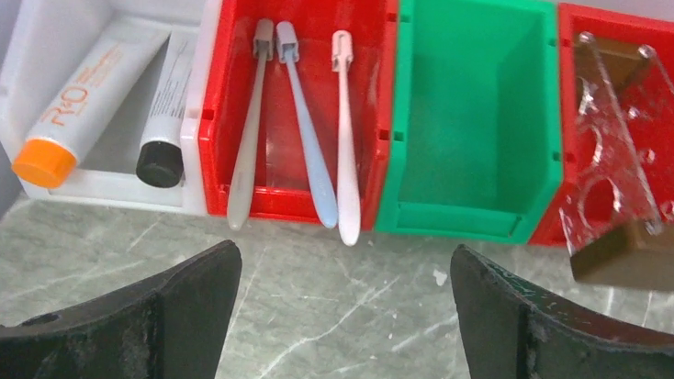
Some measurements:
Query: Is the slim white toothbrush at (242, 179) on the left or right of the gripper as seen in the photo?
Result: Left
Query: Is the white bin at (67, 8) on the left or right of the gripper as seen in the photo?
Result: Left
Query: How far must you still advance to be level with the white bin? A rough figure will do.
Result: Roughly 0.20 metres
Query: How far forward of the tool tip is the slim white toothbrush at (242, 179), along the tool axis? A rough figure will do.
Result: Roughly 0.10 metres
